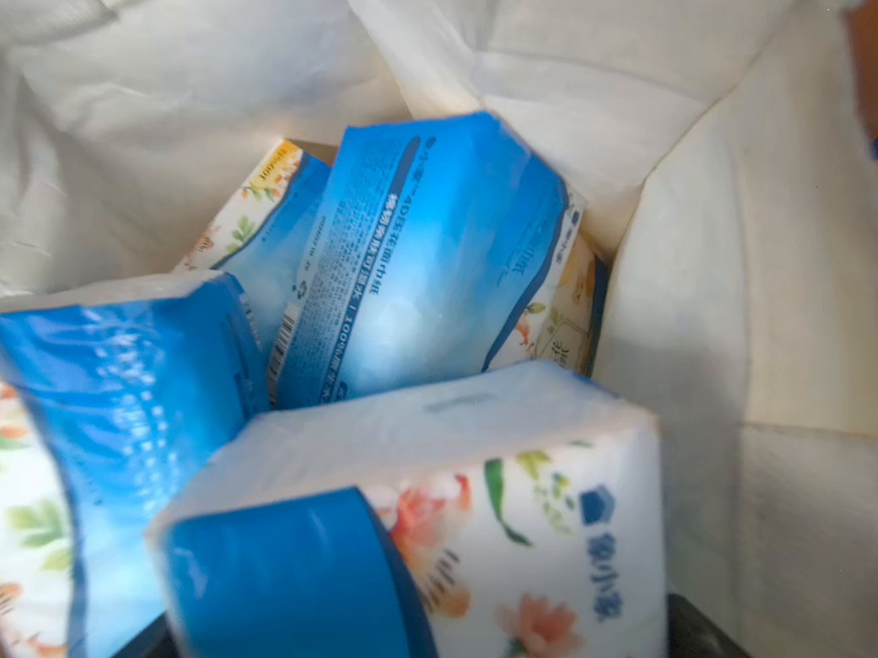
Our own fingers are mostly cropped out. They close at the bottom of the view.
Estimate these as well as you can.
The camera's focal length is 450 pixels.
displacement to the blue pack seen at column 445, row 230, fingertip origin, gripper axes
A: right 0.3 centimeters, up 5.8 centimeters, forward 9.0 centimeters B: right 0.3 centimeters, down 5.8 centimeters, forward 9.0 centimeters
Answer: A: right 0.3 centimeters, up 5.8 centimeters, forward 9.0 centimeters
